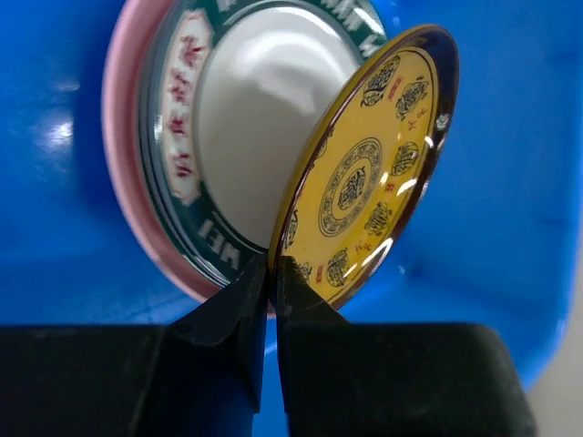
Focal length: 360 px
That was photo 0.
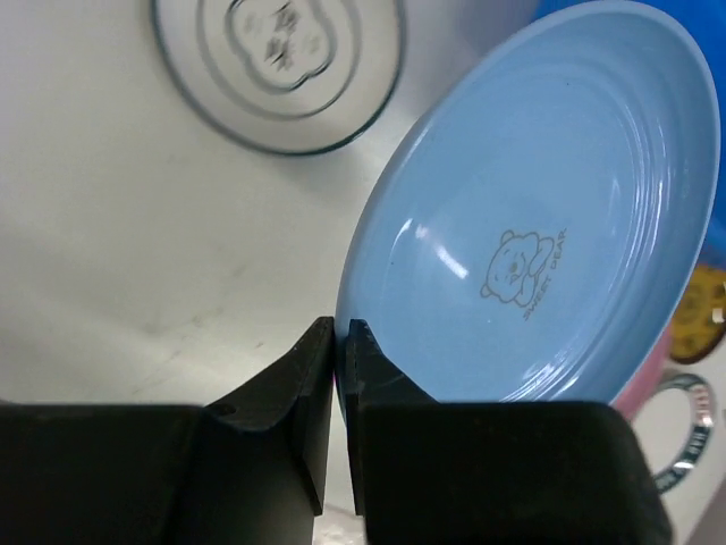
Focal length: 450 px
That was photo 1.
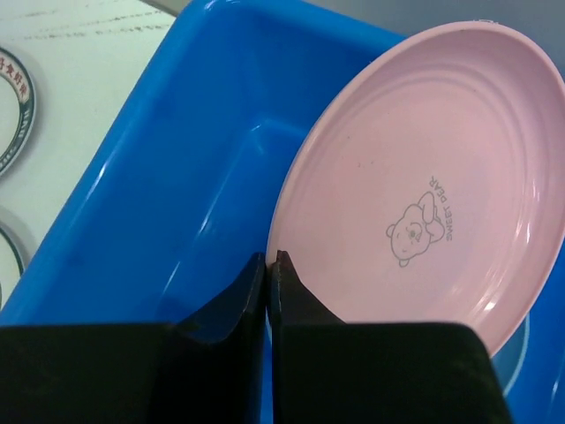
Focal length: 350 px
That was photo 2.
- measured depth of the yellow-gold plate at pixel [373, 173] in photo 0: 19.8 cm.
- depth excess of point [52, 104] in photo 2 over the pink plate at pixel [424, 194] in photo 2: 18.7 cm.
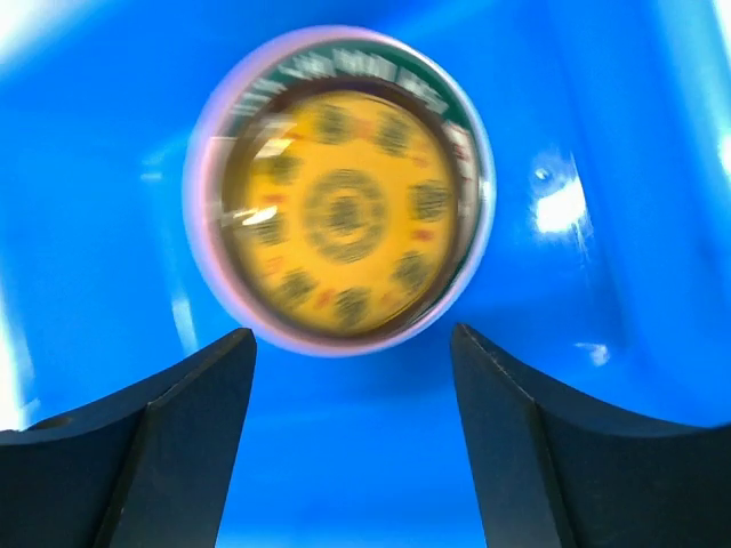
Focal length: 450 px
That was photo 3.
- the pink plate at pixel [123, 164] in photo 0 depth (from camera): 13.2 cm.
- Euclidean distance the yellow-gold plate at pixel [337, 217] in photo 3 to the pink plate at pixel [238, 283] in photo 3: 8.0 cm.
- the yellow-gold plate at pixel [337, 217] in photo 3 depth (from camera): 28.3 cm.
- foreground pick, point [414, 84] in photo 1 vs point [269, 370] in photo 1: Point [269, 370] in photo 1.
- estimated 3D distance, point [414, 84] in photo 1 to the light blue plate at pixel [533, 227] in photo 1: 24.2 cm.
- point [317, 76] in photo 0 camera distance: 20.9 cm.
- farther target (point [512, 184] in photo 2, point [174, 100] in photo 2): Point [174, 100] in photo 2.
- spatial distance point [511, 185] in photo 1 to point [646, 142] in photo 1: 6.6 cm.
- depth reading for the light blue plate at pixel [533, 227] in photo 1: 17.2 cm.
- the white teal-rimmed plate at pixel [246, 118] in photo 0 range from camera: 18.5 cm.
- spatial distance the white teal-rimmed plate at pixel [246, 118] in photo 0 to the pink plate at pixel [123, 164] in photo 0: 7.4 cm.
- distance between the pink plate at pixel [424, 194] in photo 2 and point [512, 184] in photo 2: 5.9 cm.
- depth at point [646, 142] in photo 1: 17.5 cm.
